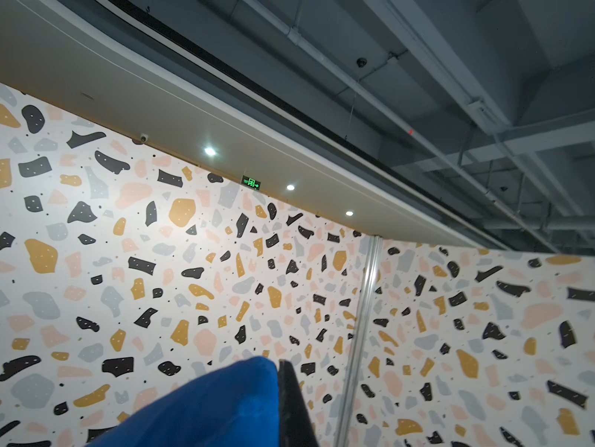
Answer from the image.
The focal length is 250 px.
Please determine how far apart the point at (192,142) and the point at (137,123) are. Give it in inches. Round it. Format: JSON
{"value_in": 4}

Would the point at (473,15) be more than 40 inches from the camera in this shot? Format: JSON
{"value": true}

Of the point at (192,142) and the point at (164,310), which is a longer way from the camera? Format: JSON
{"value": "point at (164,310)"}

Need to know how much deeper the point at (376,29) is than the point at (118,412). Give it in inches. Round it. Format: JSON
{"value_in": 66}

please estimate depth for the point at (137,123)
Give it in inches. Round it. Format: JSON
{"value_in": 17}

